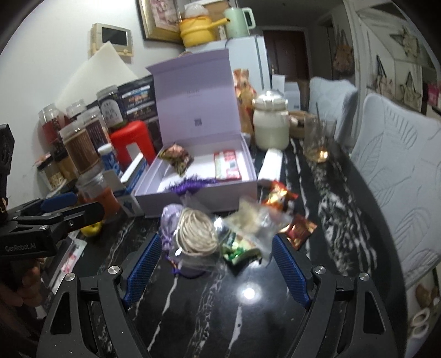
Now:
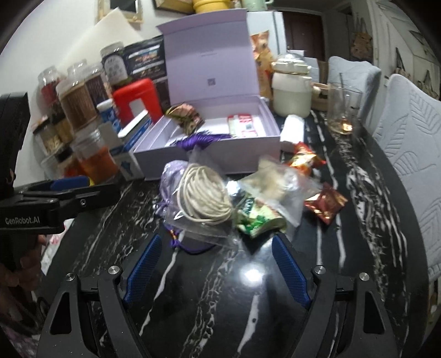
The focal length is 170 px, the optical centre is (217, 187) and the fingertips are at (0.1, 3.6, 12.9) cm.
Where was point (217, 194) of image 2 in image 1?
[206, 233]
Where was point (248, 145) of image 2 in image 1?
[230, 188]
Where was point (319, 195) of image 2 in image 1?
[289, 226]
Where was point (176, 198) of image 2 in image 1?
[175, 239]
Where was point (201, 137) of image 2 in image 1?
[191, 183]
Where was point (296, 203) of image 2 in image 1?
[268, 235]
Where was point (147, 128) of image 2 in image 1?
[144, 170]
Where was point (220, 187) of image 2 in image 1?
[208, 226]
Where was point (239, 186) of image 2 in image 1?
[223, 223]
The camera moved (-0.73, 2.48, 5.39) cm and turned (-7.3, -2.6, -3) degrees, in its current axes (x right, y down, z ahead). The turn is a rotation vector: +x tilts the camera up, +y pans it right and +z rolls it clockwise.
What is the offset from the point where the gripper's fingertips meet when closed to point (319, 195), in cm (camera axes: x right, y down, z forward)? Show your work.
Same point in image 1: (289, 226)
Lens distortion: too large to triangulate
Depth by eye ≈ 17.9 cm
Right of the camera ≈ 12.3 cm
Down from the camera ≈ 0.9 cm
From the fingertips = (right, down, depth) − fingertips = (12.3, 0.9, 17.9) − (0.1, 3.6, 12.9) = (12.2, -2.7, 5.0) cm
Between the fingers? no
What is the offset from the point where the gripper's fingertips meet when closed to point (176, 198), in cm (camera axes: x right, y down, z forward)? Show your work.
Same point in image 1: (175, 239)
Lens distortion: too large to triangulate
Depth by eye ≈ 14.8 cm
Right of the camera = (x − centre x) × depth / focal length = (176 − 217) × 14.8 / 170 = -3.6 cm
Down from the camera = (y − centre y) × depth / focal length = (198 − 187) × 14.8 / 170 = 1.0 cm
From the fingertips = (right, down, depth) − fingertips = (-3.6, 1.0, 14.8) − (0.1, 3.6, 12.9) = (-3.7, -2.6, 1.9) cm
Between the fingers? no
